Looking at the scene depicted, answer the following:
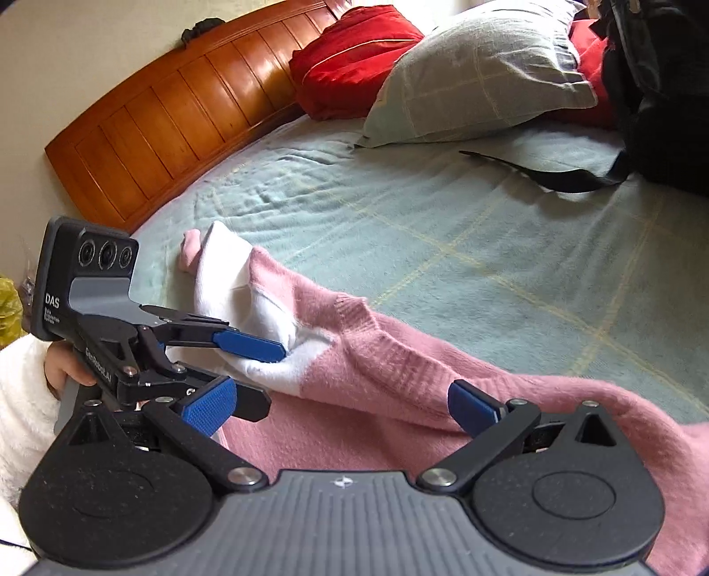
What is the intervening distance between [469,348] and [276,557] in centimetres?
19.4

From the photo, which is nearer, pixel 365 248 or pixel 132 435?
pixel 132 435

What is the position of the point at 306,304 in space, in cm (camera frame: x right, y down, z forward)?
(-3.0, 0.0, 26.8)

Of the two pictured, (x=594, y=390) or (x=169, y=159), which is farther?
(x=169, y=159)

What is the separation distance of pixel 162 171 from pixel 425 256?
3.903 feet

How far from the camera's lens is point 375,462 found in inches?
6.68

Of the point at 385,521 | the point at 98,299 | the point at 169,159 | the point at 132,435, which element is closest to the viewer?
the point at 385,521

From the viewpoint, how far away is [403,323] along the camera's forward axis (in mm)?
224

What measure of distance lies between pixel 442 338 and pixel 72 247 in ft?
0.809

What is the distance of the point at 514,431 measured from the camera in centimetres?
7.1

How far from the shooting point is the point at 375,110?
0.554 m

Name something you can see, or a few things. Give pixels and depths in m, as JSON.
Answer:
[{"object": "wooden headboard", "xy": [168, 115], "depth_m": 0.986}, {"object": "grey-green pillow", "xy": [482, 75], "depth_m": 0.354}, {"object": "red cushion", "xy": [354, 58], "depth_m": 0.811}]

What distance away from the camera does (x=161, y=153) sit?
103.1 cm

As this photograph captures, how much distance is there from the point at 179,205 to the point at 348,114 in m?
0.586

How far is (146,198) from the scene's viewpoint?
1.066m

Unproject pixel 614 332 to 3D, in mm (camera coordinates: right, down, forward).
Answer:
(176, 18, 159)

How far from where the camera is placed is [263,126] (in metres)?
1.182

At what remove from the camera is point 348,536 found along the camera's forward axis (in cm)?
4.1
